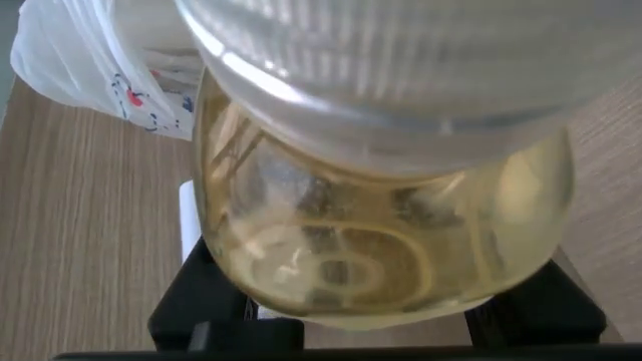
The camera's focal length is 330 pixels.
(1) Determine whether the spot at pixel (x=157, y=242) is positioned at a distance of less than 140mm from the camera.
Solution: no
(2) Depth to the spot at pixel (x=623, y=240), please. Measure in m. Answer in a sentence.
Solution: The camera is separated from the spot at pixel (x=623, y=240) by 0.246m.
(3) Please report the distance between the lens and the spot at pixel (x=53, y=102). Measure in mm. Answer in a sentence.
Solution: The range from the camera to the spot at pixel (x=53, y=102) is 269mm.
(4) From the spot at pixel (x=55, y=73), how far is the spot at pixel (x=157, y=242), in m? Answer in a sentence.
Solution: The spot at pixel (x=55, y=73) and the spot at pixel (x=157, y=242) are 0.162m apart.
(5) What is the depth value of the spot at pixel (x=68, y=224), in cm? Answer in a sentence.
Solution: The spot at pixel (x=68, y=224) has a depth from the camera of 23.0cm.
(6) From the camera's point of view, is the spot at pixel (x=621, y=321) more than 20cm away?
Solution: yes
